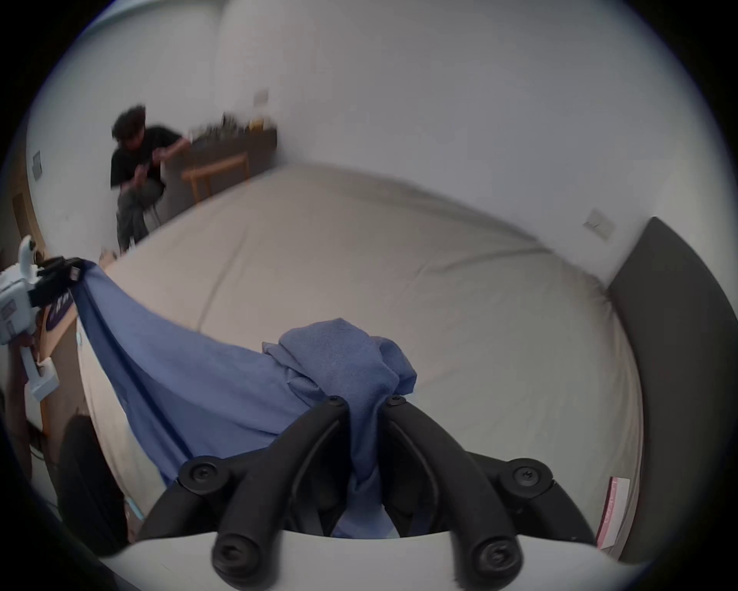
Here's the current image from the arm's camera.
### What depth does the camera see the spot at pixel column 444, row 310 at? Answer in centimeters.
48.9cm

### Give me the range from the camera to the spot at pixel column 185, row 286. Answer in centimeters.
44.8cm

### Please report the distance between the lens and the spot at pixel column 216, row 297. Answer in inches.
17.3in

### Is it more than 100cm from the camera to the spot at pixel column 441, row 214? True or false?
False

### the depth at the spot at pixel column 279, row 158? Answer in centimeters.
131.0cm

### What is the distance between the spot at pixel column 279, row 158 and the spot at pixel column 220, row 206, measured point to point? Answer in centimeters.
82.8cm

